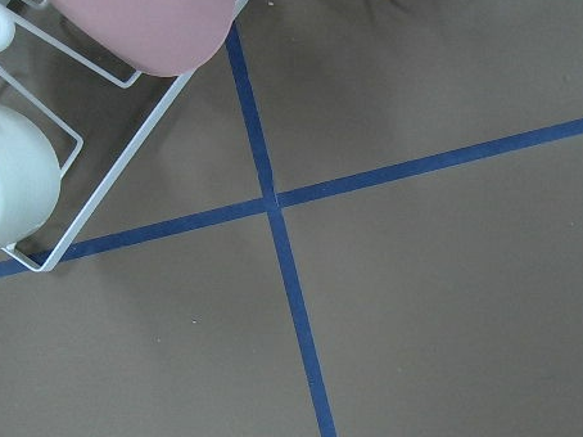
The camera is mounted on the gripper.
So how far away from us is the point at (224, 363) in this picture?
A) 38.1 cm B) 61.0 cm
A)
Along the viewing direction, how far away is the point at (35, 94)?
A) 82.6 cm B) 40.0 cm C) 57.5 cm D) 27.8 cm
B)
what is distance of the point at (312, 163) to the camera
A) 38.8 cm B) 24.7 cm
A)
